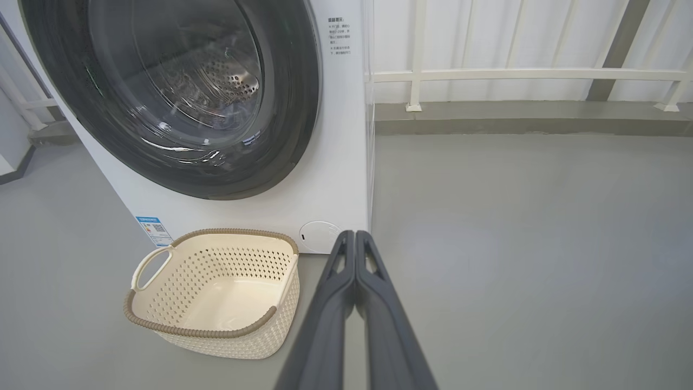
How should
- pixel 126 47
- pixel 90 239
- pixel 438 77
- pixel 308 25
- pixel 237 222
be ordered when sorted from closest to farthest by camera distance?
pixel 308 25, pixel 126 47, pixel 237 222, pixel 90 239, pixel 438 77

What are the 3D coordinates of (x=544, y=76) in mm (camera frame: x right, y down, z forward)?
(788, -469, 1034)

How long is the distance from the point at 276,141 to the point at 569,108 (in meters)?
1.312

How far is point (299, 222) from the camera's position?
1.883 feet

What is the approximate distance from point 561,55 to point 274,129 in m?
1.241

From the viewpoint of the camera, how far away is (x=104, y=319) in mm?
554

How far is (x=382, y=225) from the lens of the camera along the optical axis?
2.383 ft

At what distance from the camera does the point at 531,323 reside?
479 millimetres

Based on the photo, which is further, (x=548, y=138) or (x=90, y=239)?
(x=548, y=138)

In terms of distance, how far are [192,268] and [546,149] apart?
4.099 ft

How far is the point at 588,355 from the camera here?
0.424m

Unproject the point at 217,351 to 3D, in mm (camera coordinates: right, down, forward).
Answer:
(-205, 250, 416)

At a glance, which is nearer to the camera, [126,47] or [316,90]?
[316,90]

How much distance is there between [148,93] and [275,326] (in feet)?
1.560

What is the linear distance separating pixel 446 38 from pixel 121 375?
137.3 cm

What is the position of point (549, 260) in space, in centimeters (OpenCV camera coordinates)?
(46.0, 15.0, 59.2)

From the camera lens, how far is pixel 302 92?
1.214ft

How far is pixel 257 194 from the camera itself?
1.632 feet

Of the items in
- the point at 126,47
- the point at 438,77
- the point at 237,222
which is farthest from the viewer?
the point at 438,77

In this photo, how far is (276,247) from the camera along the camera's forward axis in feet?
1.793

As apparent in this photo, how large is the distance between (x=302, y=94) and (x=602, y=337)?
2.124 feet

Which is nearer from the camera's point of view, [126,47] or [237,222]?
[126,47]

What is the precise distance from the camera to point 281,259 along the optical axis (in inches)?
21.84
